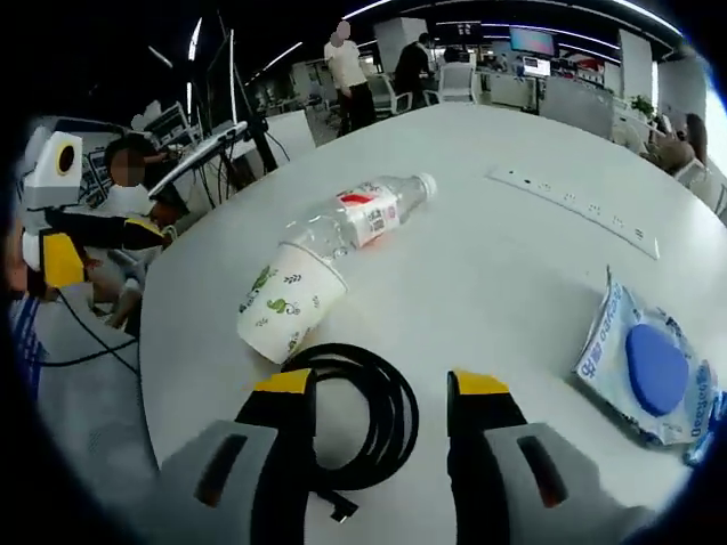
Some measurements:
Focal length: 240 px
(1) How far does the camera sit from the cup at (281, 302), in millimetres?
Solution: In this image, the depth of the cup at (281, 302) is roughly 161 millimetres.
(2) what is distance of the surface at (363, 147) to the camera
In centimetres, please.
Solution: The distance between the lens and the surface at (363, 147) is 49.4 centimetres.
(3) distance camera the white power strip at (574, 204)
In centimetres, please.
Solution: The range from the camera to the white power strip at (574, 204) is 22.5 centimetres.
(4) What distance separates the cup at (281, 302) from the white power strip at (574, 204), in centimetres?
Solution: The actual distance between the cup at (281, 302) and the white power strip at (574, 204) is close to 37.0 centimetres.
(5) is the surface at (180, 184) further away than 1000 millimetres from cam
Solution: yep
